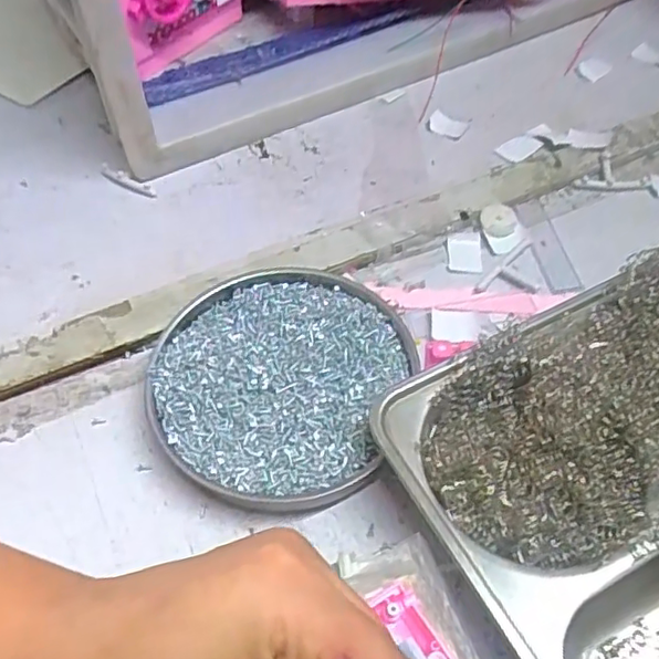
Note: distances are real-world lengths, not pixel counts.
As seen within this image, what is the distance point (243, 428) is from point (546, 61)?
0.382 m

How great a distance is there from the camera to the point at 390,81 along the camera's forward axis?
50.3cm

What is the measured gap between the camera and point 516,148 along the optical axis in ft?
1.528

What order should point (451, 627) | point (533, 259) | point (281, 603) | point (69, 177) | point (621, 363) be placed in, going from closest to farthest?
point (281, 603) → point (451, 627) → point (621, 363) → point (533, 259) → point (69, 177)

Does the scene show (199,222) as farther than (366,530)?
Yes

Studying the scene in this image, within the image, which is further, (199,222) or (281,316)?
(199,222)

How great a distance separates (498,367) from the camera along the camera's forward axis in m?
0.316

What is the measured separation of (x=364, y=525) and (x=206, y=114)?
0.303 metres

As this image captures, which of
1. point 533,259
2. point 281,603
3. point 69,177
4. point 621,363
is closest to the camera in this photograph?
point 281,603

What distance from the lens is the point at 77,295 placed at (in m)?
0.396

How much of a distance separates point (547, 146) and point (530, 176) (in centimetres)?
3.0

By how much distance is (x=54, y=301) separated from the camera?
393 millimetres

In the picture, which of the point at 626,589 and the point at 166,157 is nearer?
the point at 626,589

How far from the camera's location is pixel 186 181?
45.3 cm

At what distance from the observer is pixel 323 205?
0.436m

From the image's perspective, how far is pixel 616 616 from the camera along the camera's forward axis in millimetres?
276

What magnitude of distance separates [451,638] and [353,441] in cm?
9.6

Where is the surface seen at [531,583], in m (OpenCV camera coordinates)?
(0.080, 0.101, 0.265)

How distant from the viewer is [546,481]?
285mm

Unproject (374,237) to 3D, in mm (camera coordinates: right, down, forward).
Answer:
(28, -58, 417)

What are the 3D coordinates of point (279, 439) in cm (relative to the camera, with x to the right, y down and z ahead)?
(-2.5, 5.4, 32.6)

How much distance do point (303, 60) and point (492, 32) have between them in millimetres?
150

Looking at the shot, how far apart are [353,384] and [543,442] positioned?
97 mm
